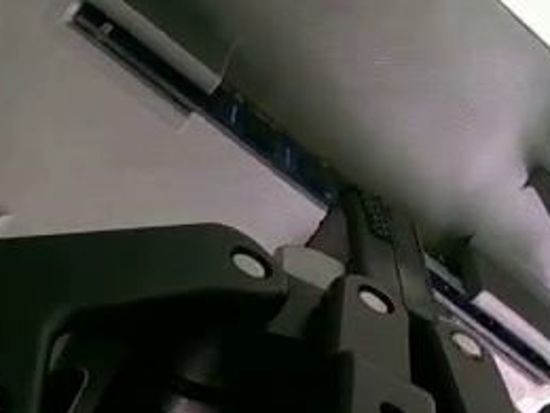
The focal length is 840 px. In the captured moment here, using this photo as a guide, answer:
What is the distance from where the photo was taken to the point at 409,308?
13.2cm

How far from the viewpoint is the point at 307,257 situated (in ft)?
0.461

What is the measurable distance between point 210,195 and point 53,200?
0.039 metres

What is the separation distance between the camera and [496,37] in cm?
18.8

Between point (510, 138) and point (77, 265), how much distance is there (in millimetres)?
127

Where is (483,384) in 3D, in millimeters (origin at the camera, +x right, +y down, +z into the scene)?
(30, 26, 120)

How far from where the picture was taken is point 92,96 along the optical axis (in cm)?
19.8

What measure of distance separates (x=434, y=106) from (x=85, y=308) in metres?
0.121

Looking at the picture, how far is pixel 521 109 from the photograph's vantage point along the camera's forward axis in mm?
195

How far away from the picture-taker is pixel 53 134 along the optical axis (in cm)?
20.3

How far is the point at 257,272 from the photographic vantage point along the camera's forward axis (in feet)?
0.396

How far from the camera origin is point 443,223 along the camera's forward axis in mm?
208

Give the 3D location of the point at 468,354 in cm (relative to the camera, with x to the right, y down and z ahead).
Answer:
(3.0, 2.3, 12.8)

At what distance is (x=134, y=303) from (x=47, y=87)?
0.111m

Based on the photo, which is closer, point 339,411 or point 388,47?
point 339,411

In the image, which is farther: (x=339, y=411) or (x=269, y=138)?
(x=269, y=138)

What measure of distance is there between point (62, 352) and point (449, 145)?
12.6cm

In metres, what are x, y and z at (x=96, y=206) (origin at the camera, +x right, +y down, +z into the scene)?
(-0.044, 0.000, 0.211)

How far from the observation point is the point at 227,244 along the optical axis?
0.397 feet

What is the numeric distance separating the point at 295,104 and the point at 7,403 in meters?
0.130
